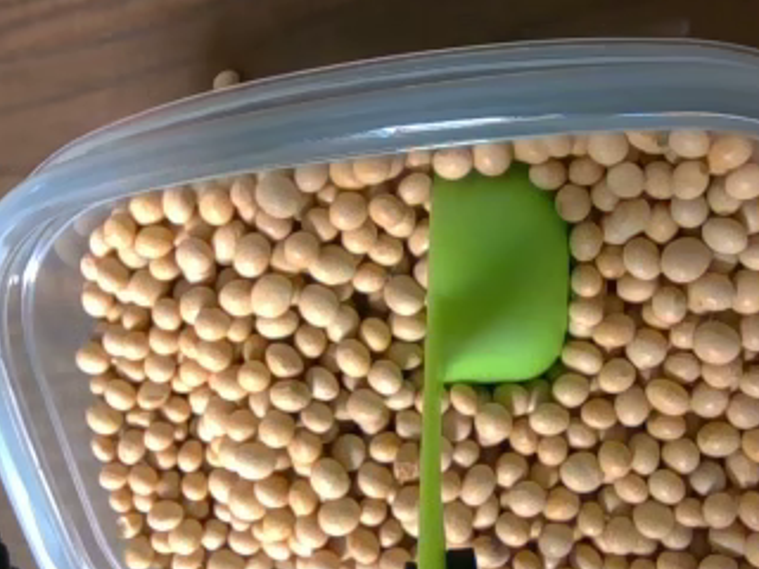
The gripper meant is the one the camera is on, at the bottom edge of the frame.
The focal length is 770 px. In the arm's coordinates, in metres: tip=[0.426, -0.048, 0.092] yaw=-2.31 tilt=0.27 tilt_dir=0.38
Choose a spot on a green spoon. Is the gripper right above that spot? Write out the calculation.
Green spoon: at (496, 333)
Going straight down, the gripper lands at: (438, 390)
Error right in the image ≈ 0.011 m
Error up in the image ≈ 0.014 m
Image right, in the arm's axes = (cos(yaw), sin(yaw)) = (cos(-2.31), sin(-2.31)) = (-0.674, -0.739)
Image up, in the arm's axes = (-sin(yaw), cos(yaw)) = (0.739, -0.674)
Move = error right · image right + error up · image up = 0.011 · (-0.674, -0.739) + 0.014 · (0.739, -0.674) = (0.003, -0.018) m
Target = tip + move = (0.426, -0.048) + (0.003, -0.018) = (0.429, -0.066) m
Distance to move = √(0.003² + (-0.018)²) = 0.018 m
Lined up (within 0.02 m)? 0.018 < 0.02, so yes
